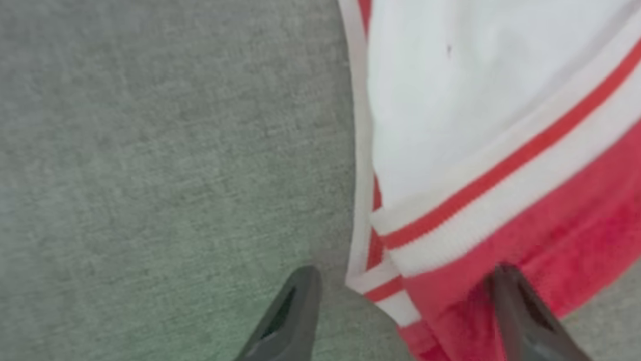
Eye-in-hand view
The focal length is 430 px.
A string stretched from point (297, 9) to point (176, 344) would measure 3.3 in.
The estimated depth of point (68, 198) from the camera is 4.2 in.
Looking through the camera, point (522, 8) is about 3.7 in away.
Measured point to point, point (522, 8) and point (68, 198) are 4.4 in apart.
Point (176, 344) lies at roughly 4.0 in from the camera.
A straight line from point (330, 318) to point (270, 70) would be 2.4 in long.
Looking through the camera, point (297, 9) is about 4.2 in away.
